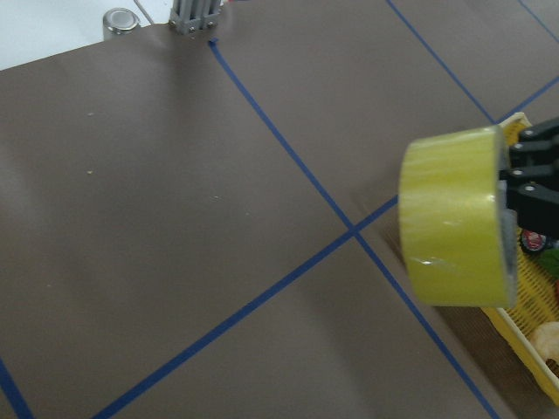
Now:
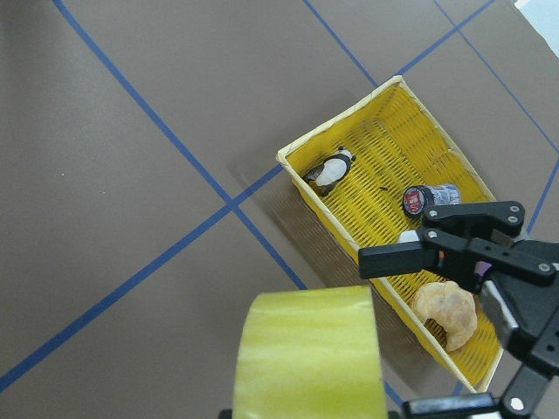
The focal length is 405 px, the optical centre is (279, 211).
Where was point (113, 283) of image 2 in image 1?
[254, 293]
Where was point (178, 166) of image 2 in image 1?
[308, 193]
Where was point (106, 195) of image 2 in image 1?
[249, 216]
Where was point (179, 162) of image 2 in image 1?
[308, 190]
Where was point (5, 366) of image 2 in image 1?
[171, 355]
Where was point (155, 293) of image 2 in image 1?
[287, 306]
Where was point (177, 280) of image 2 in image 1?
[306, 296]
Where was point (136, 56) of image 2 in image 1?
[274, 96]
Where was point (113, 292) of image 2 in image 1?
[253, 302]
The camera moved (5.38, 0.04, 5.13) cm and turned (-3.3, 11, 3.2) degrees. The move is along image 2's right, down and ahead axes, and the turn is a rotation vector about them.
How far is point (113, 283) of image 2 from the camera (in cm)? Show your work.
In image 1: (254, 293)
Lens distortion: small
Corrected for the turn = (254, 293) rotated by (3.3, -11, -3.2) degrees = (179, 274)
Disparity in x = 179 - 113 = 66 px
Pixels from centre = 179 - 279 = -100 px
Depth = (focal length · move right - pixels from centre · move ahead) / disparity = (405 · 5.38 - (-100) · 5.13) / 66 = (2178.9 - (-513)) / 66 = 2691.9 / 66 = 40.8 cm
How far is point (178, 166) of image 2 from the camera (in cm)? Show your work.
In image 1: (308, 193)
Lens distortion: small
Corrected for the turn = (308, 193) rotated by (3.3, -11, -3.2) degrees = (228, 170)
Disparity in x = 228 - 178 = 50 px
Pixels from centre = 228 - 279 = -51 px
Depth = (focal length · move right - pixels from centre · move ahead) / disparity = (405 · 5.38 - (-51) · 5.13) / 50 = (2178.9 - (-261.63)) / 50 = 2440.53 / 50 = 48.8 cm
